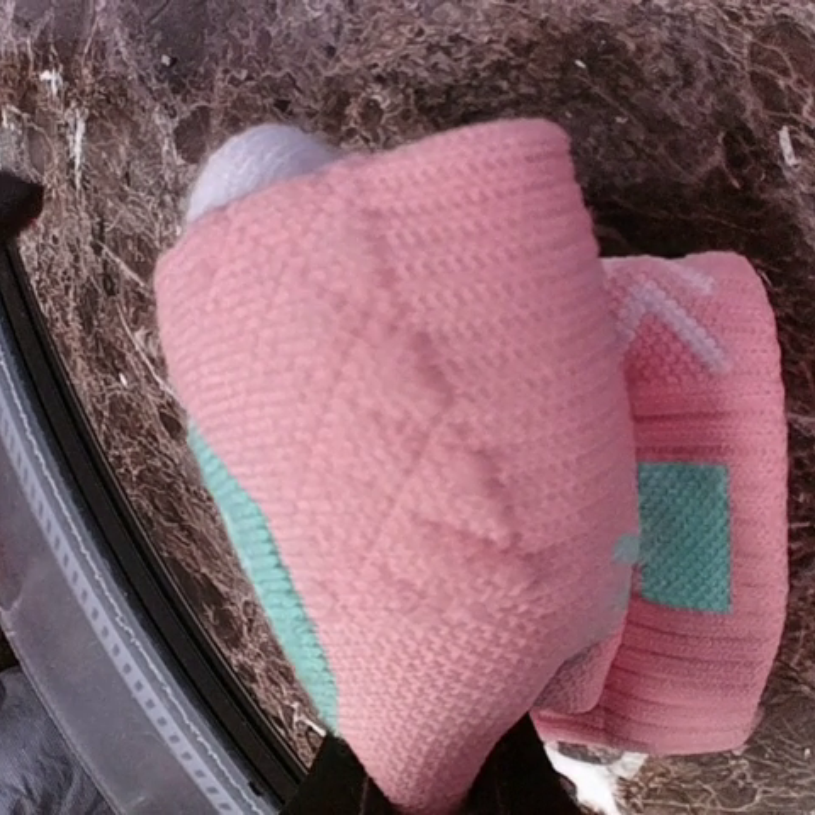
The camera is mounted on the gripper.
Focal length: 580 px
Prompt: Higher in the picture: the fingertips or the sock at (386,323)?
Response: The sock at (386,323).

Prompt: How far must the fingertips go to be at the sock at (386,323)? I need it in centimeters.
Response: 7.7 centimeters.

